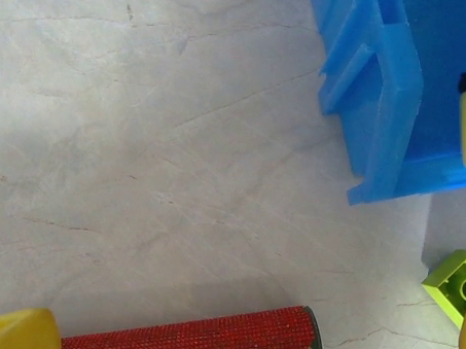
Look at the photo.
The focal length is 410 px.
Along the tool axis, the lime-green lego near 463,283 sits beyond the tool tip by 0.11 meters.
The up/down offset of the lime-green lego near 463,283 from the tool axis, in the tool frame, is 0.08 meters down.
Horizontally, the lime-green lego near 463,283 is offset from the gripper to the right.
